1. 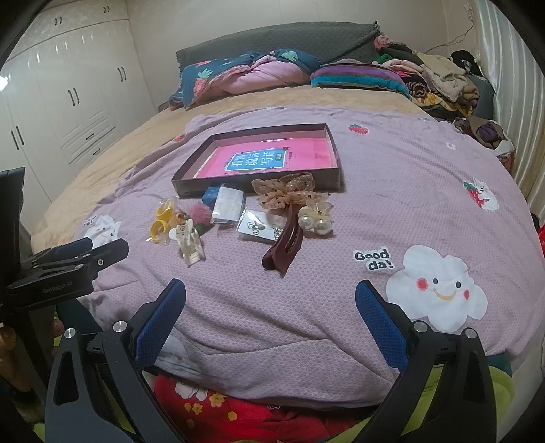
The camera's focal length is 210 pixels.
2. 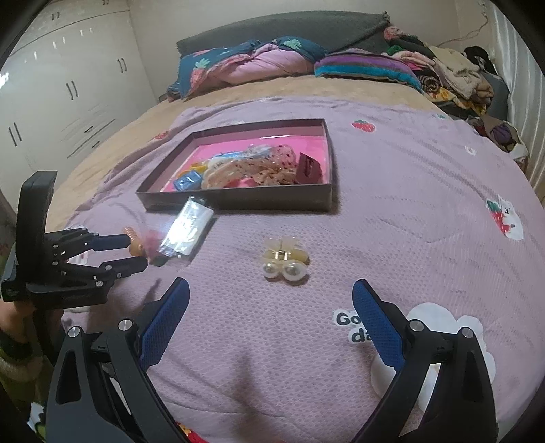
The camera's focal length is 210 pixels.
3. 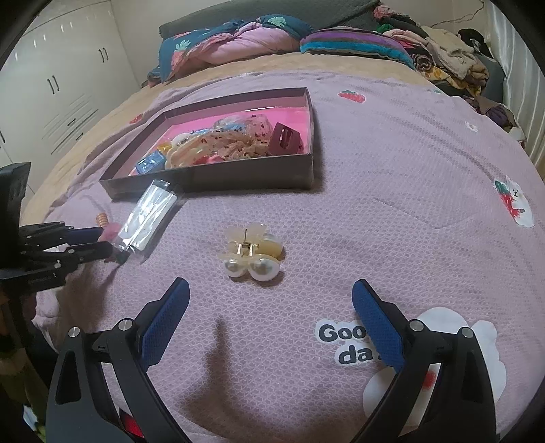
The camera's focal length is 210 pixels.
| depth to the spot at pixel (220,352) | 5 inches |
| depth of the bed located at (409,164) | 8 inches |
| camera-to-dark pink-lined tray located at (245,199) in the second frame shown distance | 10 inches |
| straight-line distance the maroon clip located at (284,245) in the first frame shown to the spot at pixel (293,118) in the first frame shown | 20 inches |
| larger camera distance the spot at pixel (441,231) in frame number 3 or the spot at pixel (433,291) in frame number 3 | The spot at pixel (441,231) in frame number 3 |
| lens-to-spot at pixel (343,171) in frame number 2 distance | 12 inches |
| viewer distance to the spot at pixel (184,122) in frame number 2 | 22 inches |
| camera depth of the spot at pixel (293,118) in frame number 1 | 24 inches |
